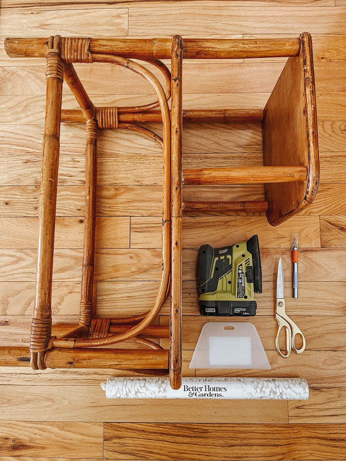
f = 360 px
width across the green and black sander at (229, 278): 16 cm
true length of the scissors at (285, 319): 23 cm
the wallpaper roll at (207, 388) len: 47 cm
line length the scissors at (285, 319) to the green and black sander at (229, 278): 18 cm
